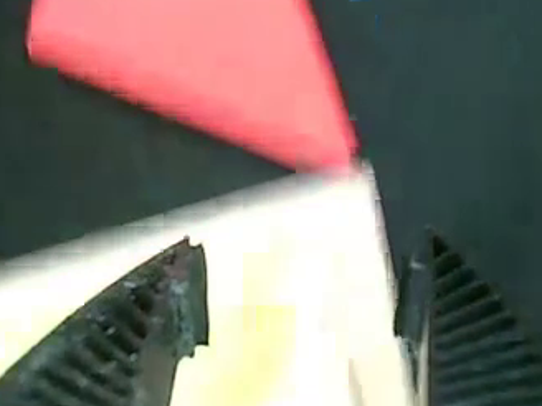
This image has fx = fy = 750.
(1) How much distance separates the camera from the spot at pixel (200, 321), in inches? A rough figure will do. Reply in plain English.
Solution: It's 5 in away.
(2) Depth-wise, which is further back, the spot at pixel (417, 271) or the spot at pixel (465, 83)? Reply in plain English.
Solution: The farther one is the spot at pixel (465, 83).
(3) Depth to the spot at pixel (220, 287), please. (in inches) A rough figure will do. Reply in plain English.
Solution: About 7 in.
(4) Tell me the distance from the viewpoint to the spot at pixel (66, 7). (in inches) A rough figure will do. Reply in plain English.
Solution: That's 6 in.
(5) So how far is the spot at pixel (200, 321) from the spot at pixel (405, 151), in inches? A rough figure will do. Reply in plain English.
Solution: Just about 3 in.
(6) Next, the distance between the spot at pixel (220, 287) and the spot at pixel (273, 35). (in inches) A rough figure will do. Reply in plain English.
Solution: Straight line: 2 in.
